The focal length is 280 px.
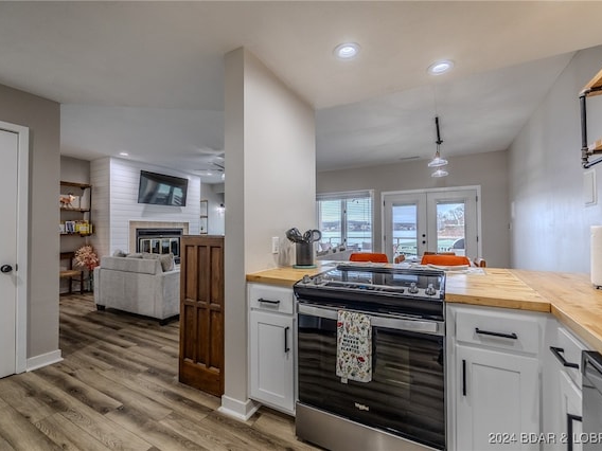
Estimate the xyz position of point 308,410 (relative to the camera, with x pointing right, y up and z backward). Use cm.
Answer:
(5, -108, -165)

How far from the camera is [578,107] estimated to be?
90.4 inches

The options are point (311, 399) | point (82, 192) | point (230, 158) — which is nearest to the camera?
point (311, 399)

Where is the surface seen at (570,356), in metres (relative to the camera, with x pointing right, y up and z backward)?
(0.98, -0.47, -1.02)

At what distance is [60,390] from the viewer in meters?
2.17

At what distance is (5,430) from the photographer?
1735mm

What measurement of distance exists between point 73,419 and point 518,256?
5.76m

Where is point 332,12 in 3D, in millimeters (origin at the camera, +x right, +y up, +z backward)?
(175, 1191, -1576)

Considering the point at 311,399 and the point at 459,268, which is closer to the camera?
the point at 311,399

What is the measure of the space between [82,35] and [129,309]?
340 cm

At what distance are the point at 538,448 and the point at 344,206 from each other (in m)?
6.04

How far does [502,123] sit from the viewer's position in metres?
3.93

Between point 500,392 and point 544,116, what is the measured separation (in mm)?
3249

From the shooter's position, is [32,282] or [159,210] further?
[159,210]

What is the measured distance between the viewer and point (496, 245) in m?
5.50

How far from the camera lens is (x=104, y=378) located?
7.67 ft

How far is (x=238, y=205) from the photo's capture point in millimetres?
1926

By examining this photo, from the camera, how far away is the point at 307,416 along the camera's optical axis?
165cm

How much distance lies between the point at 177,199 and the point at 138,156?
4.93ft

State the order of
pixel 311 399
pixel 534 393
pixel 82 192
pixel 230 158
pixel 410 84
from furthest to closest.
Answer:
pixel 82 192
pixel 410 84
pixel 230 158
pixel 311 399
pixel 534 393

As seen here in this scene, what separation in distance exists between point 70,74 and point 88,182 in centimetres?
458

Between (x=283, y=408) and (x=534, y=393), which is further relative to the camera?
(x=283, y=408)

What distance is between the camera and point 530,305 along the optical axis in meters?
1.19
